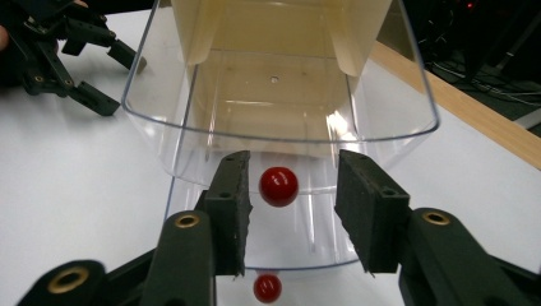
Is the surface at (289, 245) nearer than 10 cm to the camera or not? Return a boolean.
false
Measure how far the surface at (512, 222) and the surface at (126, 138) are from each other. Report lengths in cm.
37.2 cm
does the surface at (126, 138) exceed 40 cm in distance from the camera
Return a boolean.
false
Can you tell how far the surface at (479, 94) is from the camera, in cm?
162.7 cm
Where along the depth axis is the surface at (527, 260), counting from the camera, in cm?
22.6 cm
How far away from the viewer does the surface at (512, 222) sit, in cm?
24.9 cm
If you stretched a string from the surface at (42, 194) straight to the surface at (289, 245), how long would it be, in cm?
20.8 cm
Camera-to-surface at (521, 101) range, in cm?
162.3 cm
